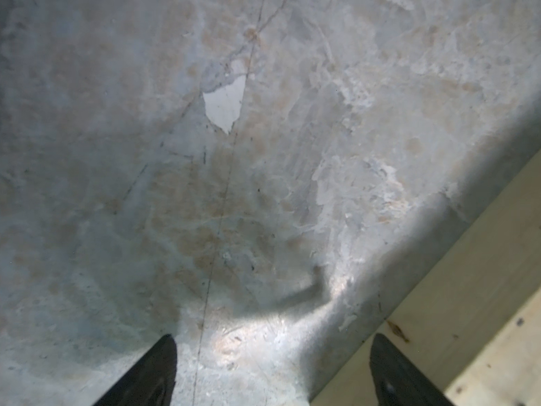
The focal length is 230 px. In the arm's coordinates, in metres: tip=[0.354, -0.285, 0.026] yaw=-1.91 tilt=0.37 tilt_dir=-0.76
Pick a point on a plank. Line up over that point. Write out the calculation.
Plank: pixel (529, 230)
Where the gripper would land: (267, 321)
Gap right in the image ~ 0.109 m
Gap up in the image ~ 0.042 m
Image right, in the arm's axes = (cos(yaw), sin(yaw)) = (cos(-1.91), sin(-1.91)) = (-0.333, -0.943)
Image up, in the arm's axes = (-sin(yaw), cos(yaw)) = (0.943, -0.333)
Move = gap right * image right + gap up * image up = 0.109 * (-0.333, -0.943) + 0.042 * (0.943, -0.333) = (0.003, -0.117) m
Goal = tip + move = (0.354, -0.285) + (0.003, -0.117) = (0.357, -0.402) m
Distance to move = sqrt(0.003**2 + (-0.117)**2) = 0.117 m
Already lined up (within 0.02 m)? 0.117 >= 0.02, so no
